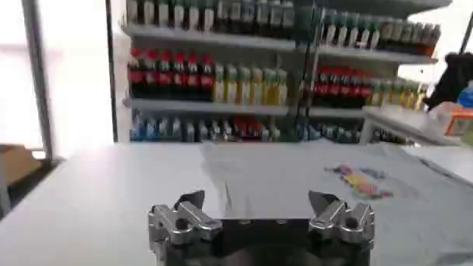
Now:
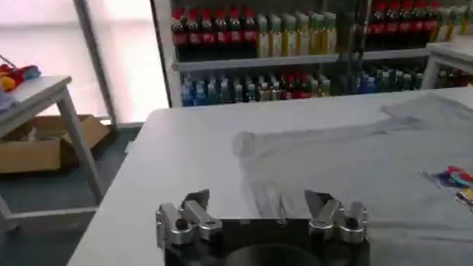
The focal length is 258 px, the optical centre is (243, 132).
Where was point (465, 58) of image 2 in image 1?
[392, 122]
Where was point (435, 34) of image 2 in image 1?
[370, 100]
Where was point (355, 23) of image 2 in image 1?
[303, 82]
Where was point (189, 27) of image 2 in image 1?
[147, 66]
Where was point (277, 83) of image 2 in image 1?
[229, 130]
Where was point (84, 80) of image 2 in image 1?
[21, 107]
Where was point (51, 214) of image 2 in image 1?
out of view
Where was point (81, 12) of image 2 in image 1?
[32, 36]
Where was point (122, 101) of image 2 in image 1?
[63, 134]
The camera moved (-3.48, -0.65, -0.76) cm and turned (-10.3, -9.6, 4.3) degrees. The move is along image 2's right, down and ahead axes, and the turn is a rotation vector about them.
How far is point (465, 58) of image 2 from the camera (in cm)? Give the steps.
Same point in image 1: (392, 122)
Lens distortion: small
Without the rotation = (392, 122) rotated by (10.3, 9.6, -4.3) degrees = (459, 55)
Shift in x = 459 - 465 = -6 px, too small to triangulate
Depth ≈ 106.0 cm
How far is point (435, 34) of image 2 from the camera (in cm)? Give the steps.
Same point in image 1: (370, 100)
Lens distortion: small
Without the rotation = (370, 100) rotated by (10.3, 9.6, -4.3) degrees = (432, 32)
Shift in x = 432 - 435 = -3 px, too small to triangulate
Depth ≈ 140.9 cm
